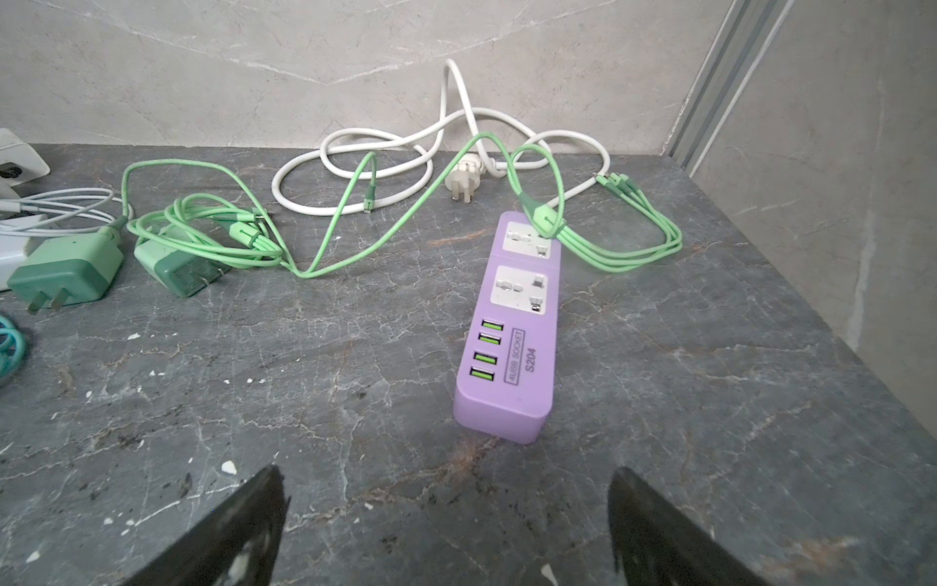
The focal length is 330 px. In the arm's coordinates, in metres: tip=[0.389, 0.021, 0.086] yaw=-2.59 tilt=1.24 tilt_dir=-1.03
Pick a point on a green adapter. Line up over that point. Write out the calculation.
Green adapter: pixel (66, 279)
Where the gripper would land: (442, 538)
Gap right in the image ≈ -0.252 m
Gap up in the image ≈ 0.133 m
Image right, in the arm's axes = (cos(yaw), sin(yaw)) = (cos(-2.59), sin(-2.59)) = (-0.852, -0.524)
Image up, in the arm's axes = (-sin(yaw), cos(yaw)) = (0.524, -0.852)
Move = gap right × image right + gap up × image up = -0.252 × (-0.852, -0.524) + 0.133 × (0.524, -0.852) = (0.284, 0.019) m
New position = tip + move = (0.389, 0.021) + (0.284, 0.019) = (0.673, 0.040) m
Length of the move = √(0.284² + 0.019²) = 0.285 m
Lined up to begin with (within 0.02 m)? 0.285 ≥ 0.02, so no
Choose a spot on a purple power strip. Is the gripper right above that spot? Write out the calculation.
Purple power strip: pixel (511, 335)
Where the gripper would land: (442, 538)
Gap right in the image ≈ 0.038 m
Gap up in the image ≈ 0.083 m
Image right, in the arm's axes = (cos(yaw), sin(yaw)) = (cos(-2.59), sin(-2.59)) = (-0.852, -0.524)
Image up, in the arm's axes = (-sin(yaw), cos(yaw)) = (0.524, -0.852)
Move = gap right × image right + gap up × image up = 0.038 × (-0.852, -0.524) + 0.083 × (0.524, -0.852) = (0.011, -0.091) m
New position = tip + move = (0.389, 0.021) + (0.011, -0.091) = (0.400, -0.070) m
Length of the move = √(0.011² + (-0.091)²) = 0.092 m
Lined up (within 0.02 m)? 0.092 ≥ 0.02, so no
